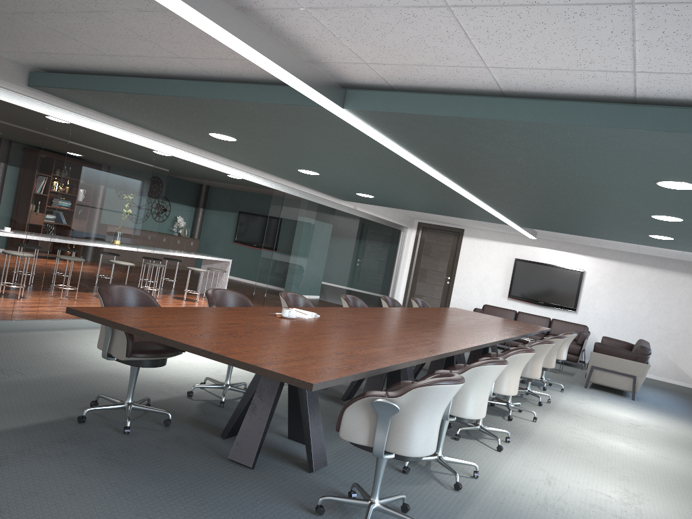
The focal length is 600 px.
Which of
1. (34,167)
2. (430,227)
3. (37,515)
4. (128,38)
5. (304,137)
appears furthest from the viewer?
(430,227)

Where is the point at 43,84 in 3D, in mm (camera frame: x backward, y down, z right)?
(-4701, -1370, -2372)

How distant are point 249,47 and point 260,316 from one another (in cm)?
174

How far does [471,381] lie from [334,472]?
0.92 meters

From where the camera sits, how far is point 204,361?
212 inches

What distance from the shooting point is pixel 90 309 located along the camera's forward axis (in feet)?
9.48

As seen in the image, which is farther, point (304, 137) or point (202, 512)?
point (304, 137)

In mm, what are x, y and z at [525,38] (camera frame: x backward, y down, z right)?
(-2408, -889, 721)

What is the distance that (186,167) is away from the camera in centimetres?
927

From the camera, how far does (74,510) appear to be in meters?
2.38

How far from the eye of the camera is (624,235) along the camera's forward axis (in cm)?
718

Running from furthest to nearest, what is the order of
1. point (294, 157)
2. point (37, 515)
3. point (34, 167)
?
point (294, 157) → point (34, 167) → point (37, 515)

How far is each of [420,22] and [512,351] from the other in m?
2.96

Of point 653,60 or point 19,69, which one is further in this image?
point 19,69

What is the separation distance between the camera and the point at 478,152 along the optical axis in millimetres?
4005

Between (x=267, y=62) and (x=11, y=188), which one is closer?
(x=267, y=62)

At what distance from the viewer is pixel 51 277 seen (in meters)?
5.42

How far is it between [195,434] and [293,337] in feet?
2.91

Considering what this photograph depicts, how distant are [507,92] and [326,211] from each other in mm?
6640

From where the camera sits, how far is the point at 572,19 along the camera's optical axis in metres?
2.17

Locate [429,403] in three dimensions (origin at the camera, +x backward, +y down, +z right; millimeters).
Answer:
(-2553, 615, 356)

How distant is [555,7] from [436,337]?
283 cm

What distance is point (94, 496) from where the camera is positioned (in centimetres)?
253
